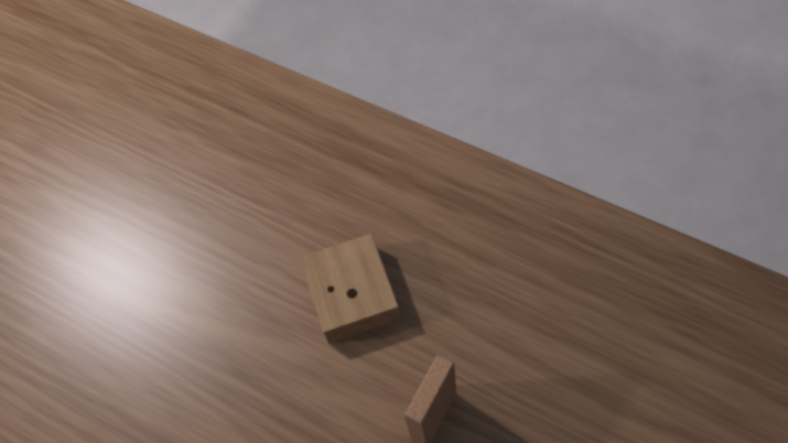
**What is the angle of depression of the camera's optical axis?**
~60°

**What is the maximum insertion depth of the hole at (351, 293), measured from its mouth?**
~1.0 centimeters

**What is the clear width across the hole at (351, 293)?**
~0.9 centimeters

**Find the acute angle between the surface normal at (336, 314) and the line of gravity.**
~0°

